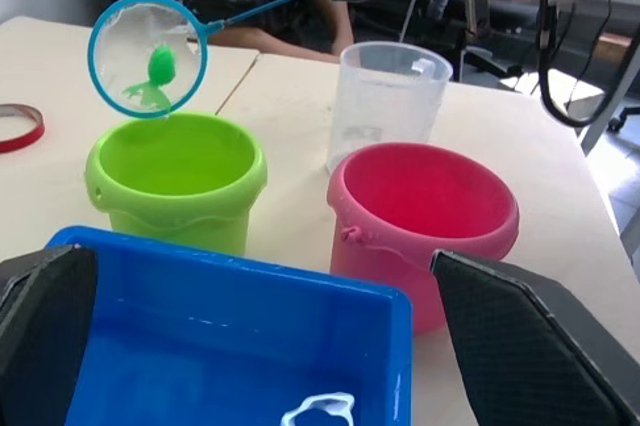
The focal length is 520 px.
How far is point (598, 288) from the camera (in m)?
0.387
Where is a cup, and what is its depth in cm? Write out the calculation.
Position in the image: (391, 87)
Edge pixels: (336, 104), (435, 117)
Apparent size = sqrt((435 - 336)^2 + (117 - 104)^2) = 100 px
True size ≈ 8.5 cm
Depth = focal length * true size / apparent size = 520 * 8.5 / 100 = 44.2 cm
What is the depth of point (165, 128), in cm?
37.3
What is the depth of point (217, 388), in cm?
28.2
